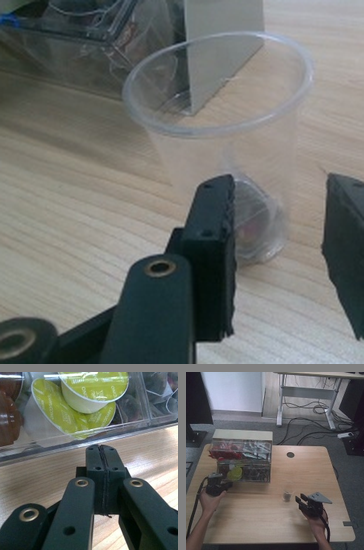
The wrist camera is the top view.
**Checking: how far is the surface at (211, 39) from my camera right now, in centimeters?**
16.2

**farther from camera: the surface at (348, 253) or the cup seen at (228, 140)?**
cup seen at (228, 140)

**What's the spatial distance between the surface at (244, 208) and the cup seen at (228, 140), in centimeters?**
4.2

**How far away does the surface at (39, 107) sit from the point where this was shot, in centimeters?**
34.4

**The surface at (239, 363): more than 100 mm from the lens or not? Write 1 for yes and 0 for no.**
1

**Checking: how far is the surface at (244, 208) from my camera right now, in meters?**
0.152

